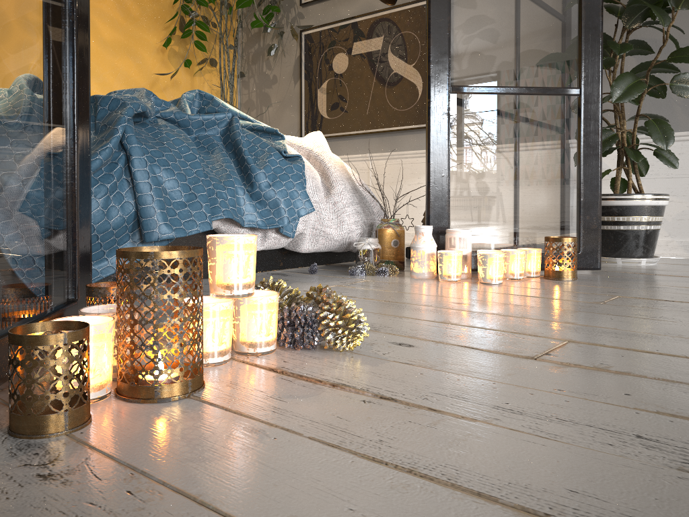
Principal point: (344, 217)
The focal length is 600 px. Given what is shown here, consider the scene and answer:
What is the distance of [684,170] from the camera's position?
2.83 m

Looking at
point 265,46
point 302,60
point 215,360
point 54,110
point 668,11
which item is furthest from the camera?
point 265,46

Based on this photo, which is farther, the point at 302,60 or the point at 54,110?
the point at 302,60

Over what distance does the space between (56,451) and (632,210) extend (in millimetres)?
2365

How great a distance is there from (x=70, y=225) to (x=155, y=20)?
3606mm

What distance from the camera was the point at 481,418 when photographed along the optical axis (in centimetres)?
69

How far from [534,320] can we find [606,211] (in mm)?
1421

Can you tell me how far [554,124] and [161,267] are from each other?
1.45 m

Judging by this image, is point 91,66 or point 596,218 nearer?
point 596,218

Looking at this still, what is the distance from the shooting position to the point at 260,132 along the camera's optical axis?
2373 millimetres

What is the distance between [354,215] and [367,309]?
0.92 m

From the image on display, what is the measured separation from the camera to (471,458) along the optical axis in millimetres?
576

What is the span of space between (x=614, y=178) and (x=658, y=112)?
0.48m

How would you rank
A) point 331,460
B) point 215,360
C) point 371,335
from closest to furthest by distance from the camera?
point 331,460, point 215,360, point 371,335

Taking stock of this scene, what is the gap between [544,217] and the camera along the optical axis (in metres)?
2.16

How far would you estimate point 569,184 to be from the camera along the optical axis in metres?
2.17

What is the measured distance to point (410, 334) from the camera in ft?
3.70

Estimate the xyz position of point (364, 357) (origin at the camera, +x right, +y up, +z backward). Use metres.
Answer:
(0.03, -0.22, -0.96)

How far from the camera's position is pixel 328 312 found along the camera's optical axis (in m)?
0.99

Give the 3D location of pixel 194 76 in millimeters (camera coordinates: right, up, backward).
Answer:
(-1139, 1071, -4510)

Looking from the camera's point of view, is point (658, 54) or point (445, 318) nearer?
point (445, 318)

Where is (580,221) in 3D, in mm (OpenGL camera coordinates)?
(855, -15, -2159)

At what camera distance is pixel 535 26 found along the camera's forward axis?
2143mm
